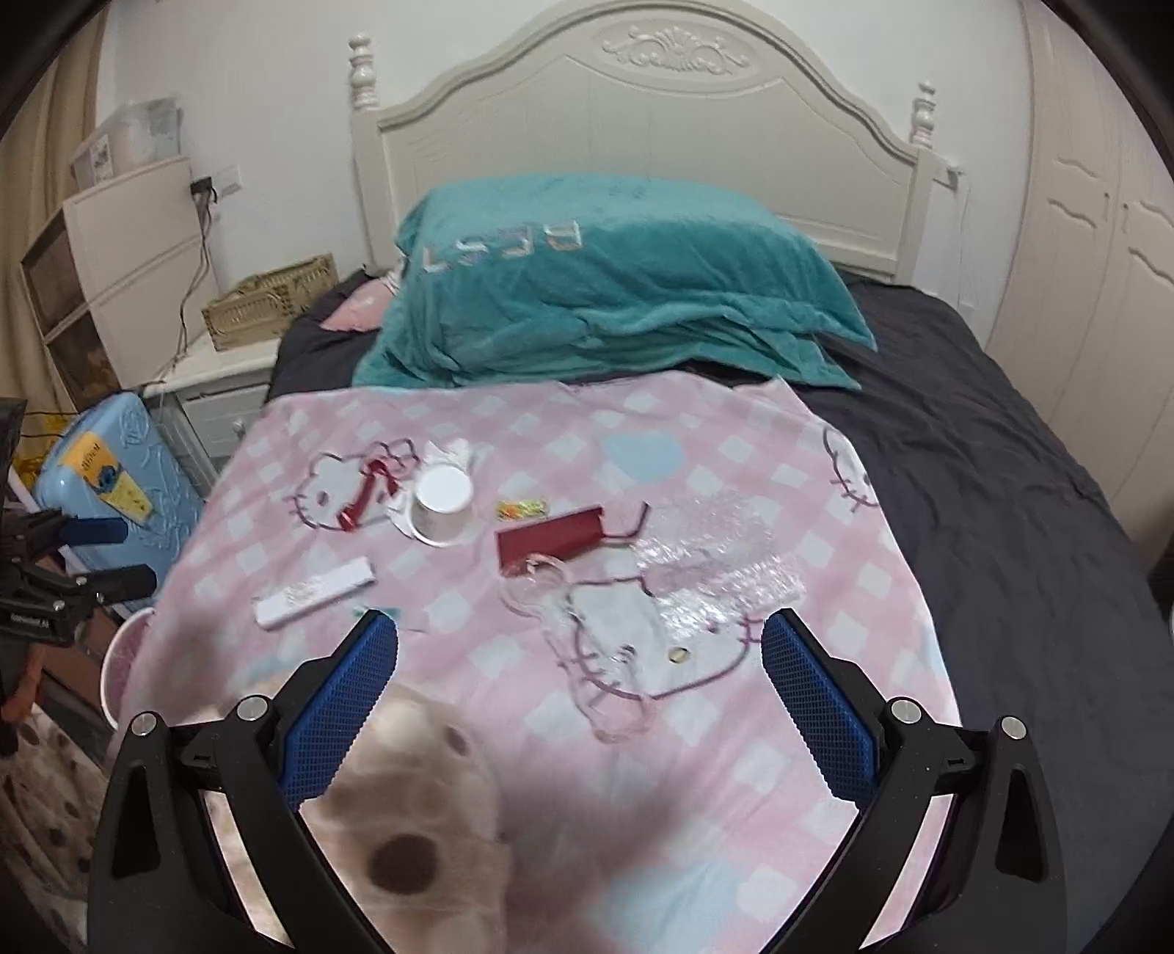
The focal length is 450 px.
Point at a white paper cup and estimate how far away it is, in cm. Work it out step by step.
Pixel: (442, 492)
Endpoints: (410, 502), (471, 507)
Apparent span = sqrt((471 - 410)^2 + (507 - 502)^2) = 61 px
Actual span ≈ 5.5 cm
Depth = focal length * actual span / apparent span = 450 * 5.5 / 61 = 40.6 cm
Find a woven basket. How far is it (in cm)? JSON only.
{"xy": [258, 310], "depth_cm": 72.7}
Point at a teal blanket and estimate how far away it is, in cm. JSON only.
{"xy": [532, 276], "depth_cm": 52.5}
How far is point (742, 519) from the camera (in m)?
0.42
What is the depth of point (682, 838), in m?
0.22
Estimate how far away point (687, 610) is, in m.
0.35
